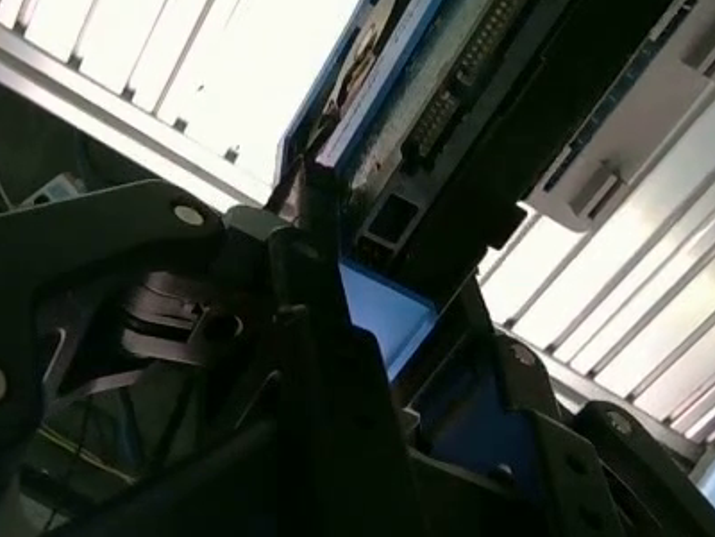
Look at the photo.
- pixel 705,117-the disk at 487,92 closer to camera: the disk at 487,92
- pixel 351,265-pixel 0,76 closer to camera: pixel 351,265
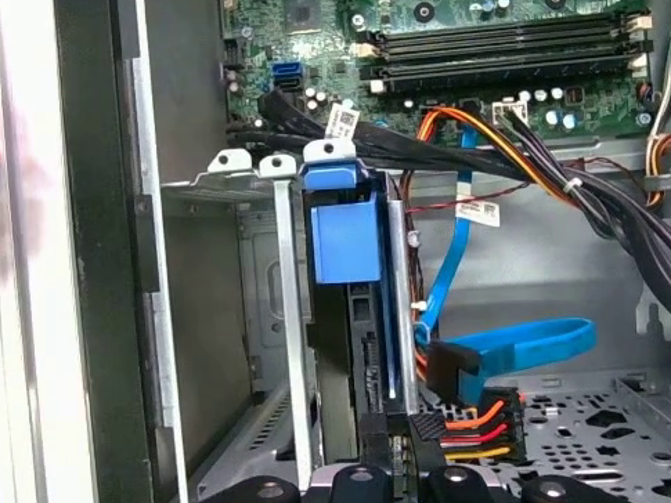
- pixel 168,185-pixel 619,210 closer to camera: pixel 168,185
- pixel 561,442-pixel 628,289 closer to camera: pixel 561,442
